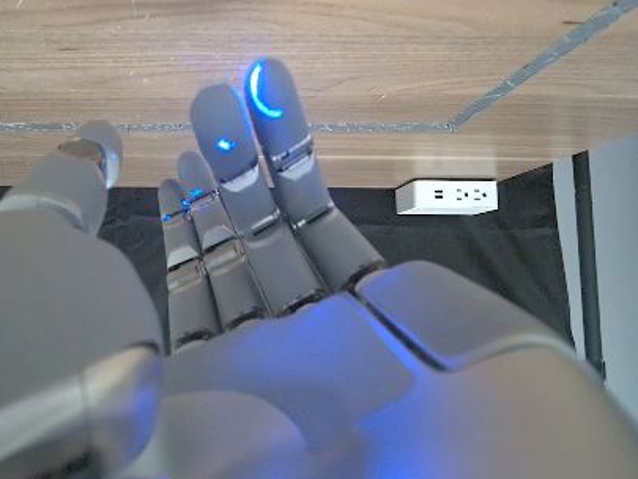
Distance between the power strip @ column 446, row 197 and the surface at column 415, row 11 please -> 434 mm.
I want to know how far the power strip @ column 446, row 197 is from the camera. -> 642 mm.
Okay, the surface at column 378, row 218 versus the surface at column 215, row 70: which one's closer to the camera? -> The surface at column 215, row 70.
Length of the straight line joining the surface at column 54, row 104 and the surface at column 457, row 115? -> 399 mm.
Tell me if the surface at column 441, row 249 is beyond 500 mm from the camera. -> Yes.
how much deeper in the frame is the surface at column 457, row 115 than the surface at column 578, row 48 -> 96 mm.
Give me the depth of the surface at column 415, row 11. -> 238 mm.
